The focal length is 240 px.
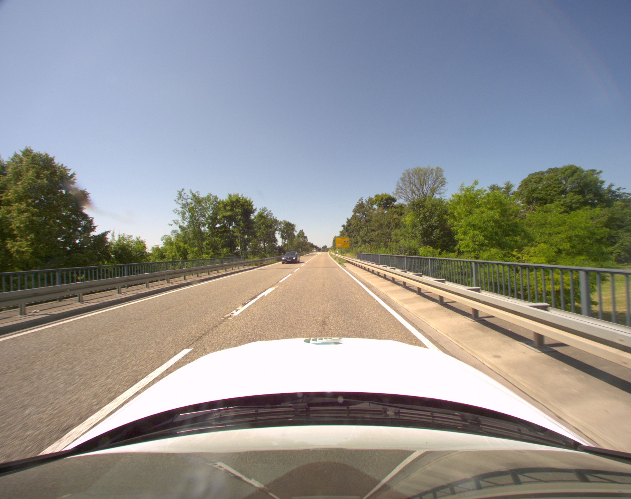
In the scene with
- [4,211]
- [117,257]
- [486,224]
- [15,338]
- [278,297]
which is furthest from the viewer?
[486,224]

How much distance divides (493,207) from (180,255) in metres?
32.1

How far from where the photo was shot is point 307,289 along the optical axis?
9053mm

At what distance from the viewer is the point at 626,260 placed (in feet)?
252

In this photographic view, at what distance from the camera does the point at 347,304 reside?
635 centimetres

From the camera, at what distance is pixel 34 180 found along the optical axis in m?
15.3

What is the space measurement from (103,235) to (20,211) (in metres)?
4.08

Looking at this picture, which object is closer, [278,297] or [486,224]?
[278,297]

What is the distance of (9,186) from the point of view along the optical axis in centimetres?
1521

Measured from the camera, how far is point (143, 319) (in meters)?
5.27

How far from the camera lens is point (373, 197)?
5001 centimetres

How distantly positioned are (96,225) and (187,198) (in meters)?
11.5

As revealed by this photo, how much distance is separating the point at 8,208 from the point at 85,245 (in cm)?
418

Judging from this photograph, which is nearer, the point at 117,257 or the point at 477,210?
the point at 117,257

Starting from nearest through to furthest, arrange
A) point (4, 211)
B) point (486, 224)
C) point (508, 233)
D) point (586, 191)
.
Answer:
point (4, 211)
point (486, 224)
point (508, 233)
point (586, 191)

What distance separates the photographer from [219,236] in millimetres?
45117

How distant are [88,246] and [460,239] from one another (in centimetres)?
3307

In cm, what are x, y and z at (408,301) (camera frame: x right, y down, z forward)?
(231, 138, 620)

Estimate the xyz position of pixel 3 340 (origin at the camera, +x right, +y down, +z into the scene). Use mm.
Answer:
(-5683, 1624, 4235)

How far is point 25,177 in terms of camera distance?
1474cm

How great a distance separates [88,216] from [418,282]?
23962 mm

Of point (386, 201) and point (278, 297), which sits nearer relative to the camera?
point (278, 297)

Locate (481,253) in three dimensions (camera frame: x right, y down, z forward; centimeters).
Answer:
(1263, 40, 1848)
